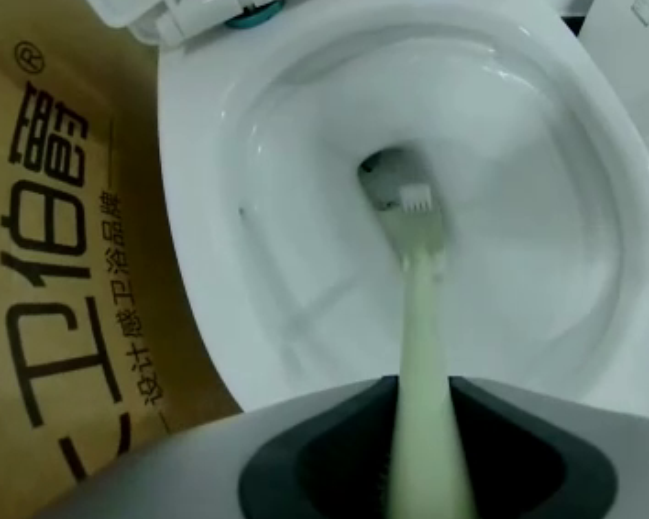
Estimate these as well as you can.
What distance is point <356, 334> from the camera at? Report lengths in centimeters.

approximately 23.9 cm

Checking: how far is the brush @ <418, 310> from my camera right now? Report lengths in centimeters.

approximately 13.9 cm

Find the difference in distance from the camera, point <356, 158> versus point <572, 252>. Report lengths in centimeters.

approximately 14.4 cm

Given point <384, 419> and point <605, 261>, return the one farther from the camera.

point <605, 261>

How far is the brush @ <418, 310> away from point <605, 261>? Report lengths in centimeters.

approximately 17.0 cm

What distance separates point <356, 158> from point <572, 252>? Report lengths in centimeters.

approximately 25.8 cm

Give me the depth of point <169, 151>. Report lengths in centimeters.

approximately 18.8 cm

depth of point <642, 397>
Report lengths in centimeters.

approximately 9.5 cm

